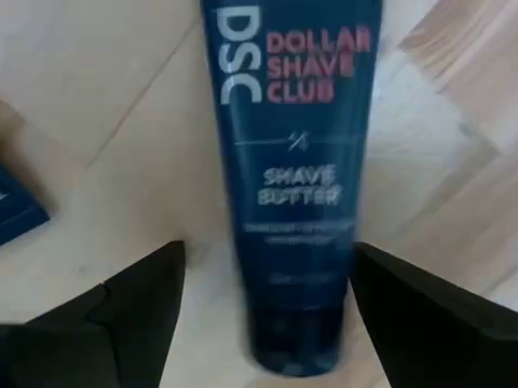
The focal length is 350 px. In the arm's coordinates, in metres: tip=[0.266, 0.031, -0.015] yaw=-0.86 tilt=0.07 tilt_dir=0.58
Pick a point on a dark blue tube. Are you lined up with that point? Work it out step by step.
Dark blue tube: pixel (290, 184)
Going straight down, the gripper lands at: (267, 254)
Error right in the image ≈ 0.003 m
Error up in the image ≈ 0.026 m
Image right, in the arm's axes = (cos(yaw), sin(yaw)) = (cos(-0.86), sin(-0.86)) = (0.652, -0.758)
Image up, in the arm's axes = (-sin(yaw), cos(yaw)) = (0.758, 0.652)
Move = error right × image right + error up × image up = 0.003 × (0.652, -0.758) + 0.026 × (0.758, 0.652) = (0.022, 0.015) m
New position = tip + move = (0.266, 0.031) + (0.022, 0.015) = (0.288, 0.046) m
Length of the move = √(0.022² + 0.015²) = 0.027 m
Lined up (within 0.02 m)? 0.027 ≥ 0.02, so no
